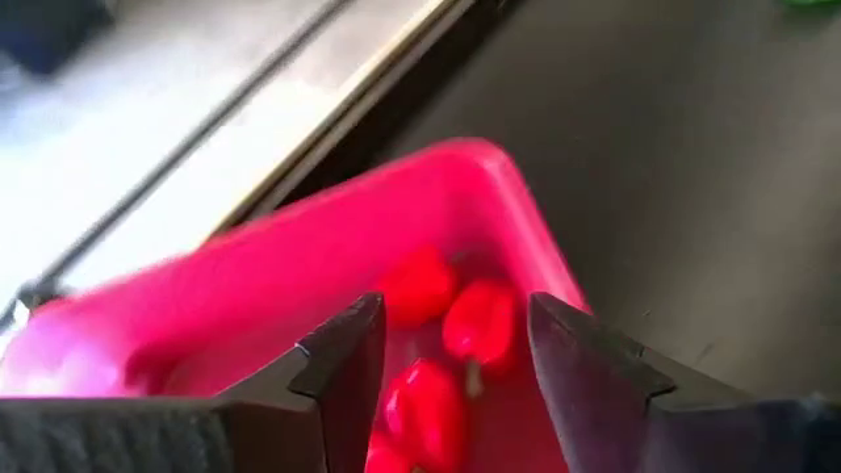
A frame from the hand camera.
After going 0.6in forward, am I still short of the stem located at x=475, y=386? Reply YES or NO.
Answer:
YES
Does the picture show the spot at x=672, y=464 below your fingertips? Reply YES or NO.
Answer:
YES
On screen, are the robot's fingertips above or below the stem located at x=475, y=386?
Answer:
Above
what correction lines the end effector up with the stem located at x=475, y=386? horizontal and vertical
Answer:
Right by 0.4in, down by 2.1in
